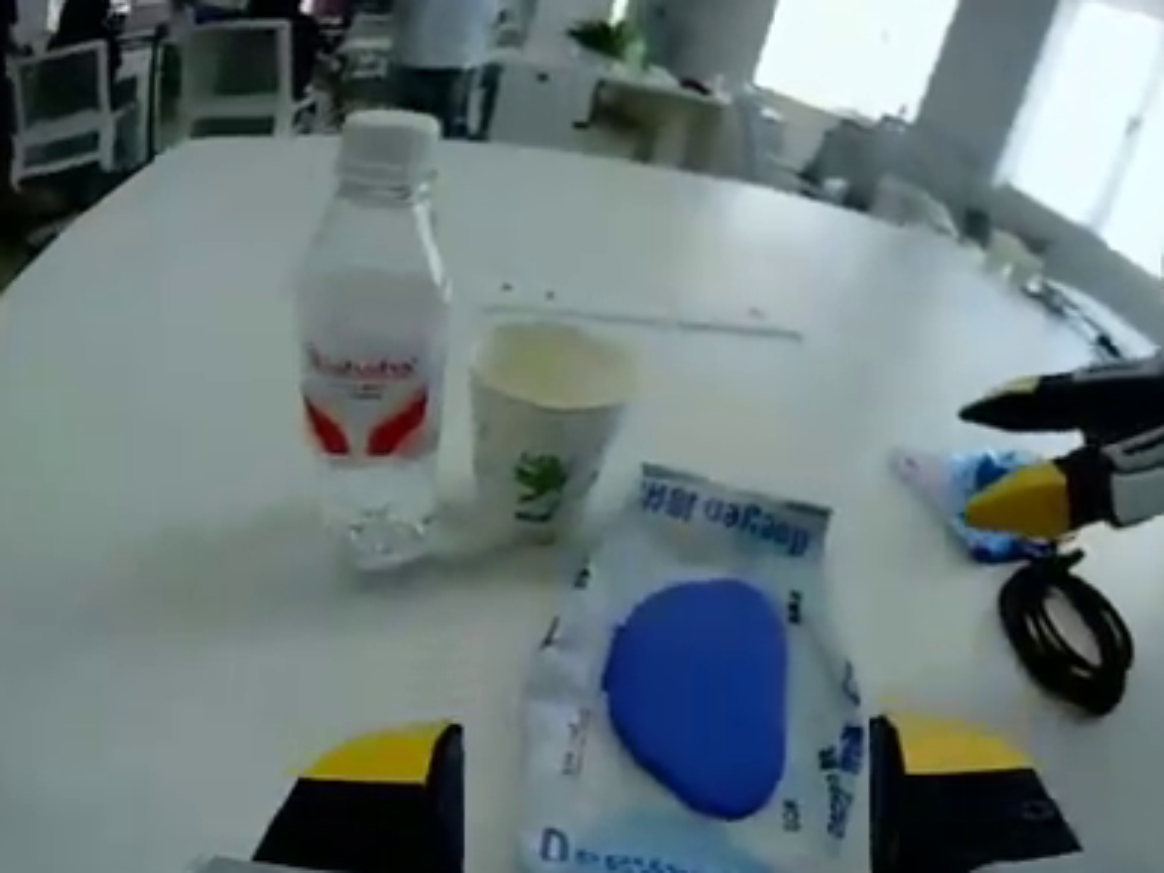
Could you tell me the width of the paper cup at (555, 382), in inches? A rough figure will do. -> I'd put it at 2 inches.
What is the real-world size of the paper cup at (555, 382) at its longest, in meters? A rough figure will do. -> Around 0.10 meters, longest side.
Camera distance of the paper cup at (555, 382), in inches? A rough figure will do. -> About 11 inches from the camera.
